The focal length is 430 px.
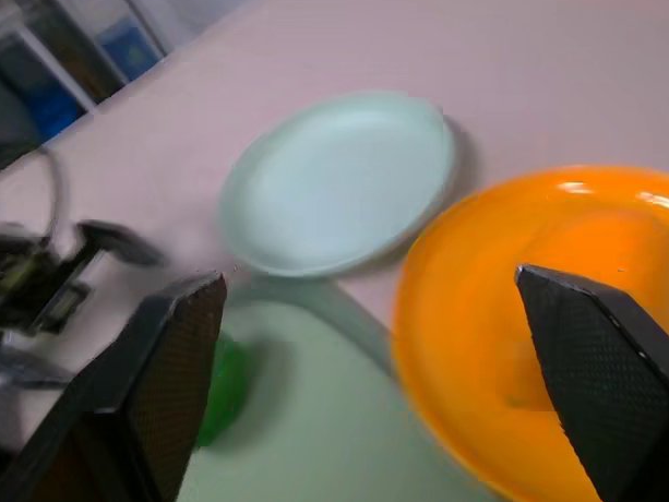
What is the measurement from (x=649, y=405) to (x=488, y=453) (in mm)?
147

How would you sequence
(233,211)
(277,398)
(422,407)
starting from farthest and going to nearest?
(233,211) → (277,398) → (422,407)

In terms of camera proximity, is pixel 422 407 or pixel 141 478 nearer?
pixel 141 478

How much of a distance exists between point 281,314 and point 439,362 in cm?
11.4

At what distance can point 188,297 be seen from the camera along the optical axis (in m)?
0.079

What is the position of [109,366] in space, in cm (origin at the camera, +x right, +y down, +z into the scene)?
(-3.3, 1.7, 6.2)

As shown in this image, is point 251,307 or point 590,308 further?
point 251,307

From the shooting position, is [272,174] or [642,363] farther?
[272,174]

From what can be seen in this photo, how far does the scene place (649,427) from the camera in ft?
0.202

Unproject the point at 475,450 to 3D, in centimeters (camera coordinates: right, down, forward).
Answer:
(6.3, 8.9, 19.1)

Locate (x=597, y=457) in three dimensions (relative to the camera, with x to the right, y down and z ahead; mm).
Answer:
(45, 35, 73)

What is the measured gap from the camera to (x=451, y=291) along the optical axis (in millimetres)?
252

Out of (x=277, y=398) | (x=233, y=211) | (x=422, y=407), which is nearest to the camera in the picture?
(x=422, y=407)

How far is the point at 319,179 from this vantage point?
1.194 ft

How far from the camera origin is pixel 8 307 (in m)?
0.242

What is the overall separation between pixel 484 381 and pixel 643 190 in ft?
0.456

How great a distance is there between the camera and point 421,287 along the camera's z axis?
25.1 centimetres

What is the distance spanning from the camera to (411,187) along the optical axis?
32.0 cm

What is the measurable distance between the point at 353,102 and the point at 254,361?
0.815 feet

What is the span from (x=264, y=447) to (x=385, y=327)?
0.098m

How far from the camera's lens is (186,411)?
7.5cm

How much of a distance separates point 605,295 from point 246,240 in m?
0.281

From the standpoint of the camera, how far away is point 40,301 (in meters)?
0.250
